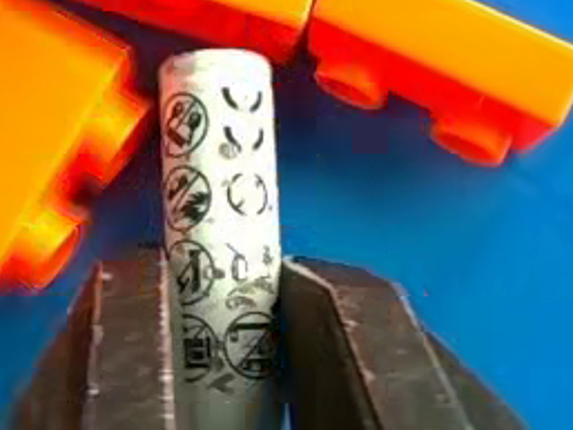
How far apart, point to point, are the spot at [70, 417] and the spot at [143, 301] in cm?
2.3

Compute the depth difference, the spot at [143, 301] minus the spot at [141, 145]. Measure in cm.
-2.1

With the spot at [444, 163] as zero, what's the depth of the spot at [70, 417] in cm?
-4.6

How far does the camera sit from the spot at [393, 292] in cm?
9.6

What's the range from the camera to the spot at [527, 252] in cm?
11.4

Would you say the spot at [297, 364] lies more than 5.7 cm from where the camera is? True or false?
True.

